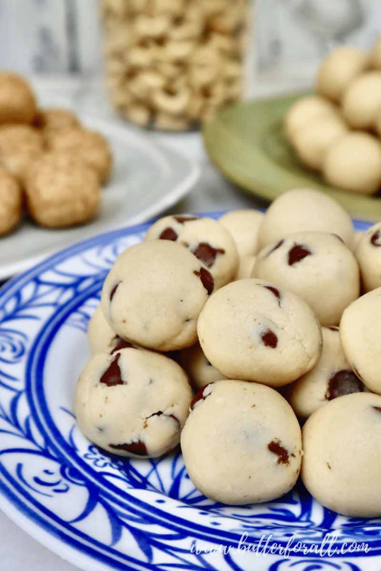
The smooth pale dough ball seen at (241, 443) appears at a camera distance of 203 mm.
The depth of the golden brown dough ball seen at (62, 190) exceeds that of the chocolate chip seen at (343, 384) by 111 mm.
The distance between the camera and the spot at pixel (374, 347) comes out to 207 mm.
The camera sees the plain white dough ball seen at (340, 70) at a depth of 381 mm.
Between the spot at pixel (76, 474) and the spot at pixel (41, 203), the lens is nearest to the spot at pixel (76, 474).
The distance from the camera to the spot at pixel (312, 289) is 227 mm.
Going straight from the chocolate chip seen at (343, 384) to the spot at pixel (312, 289) covers 28 mm.
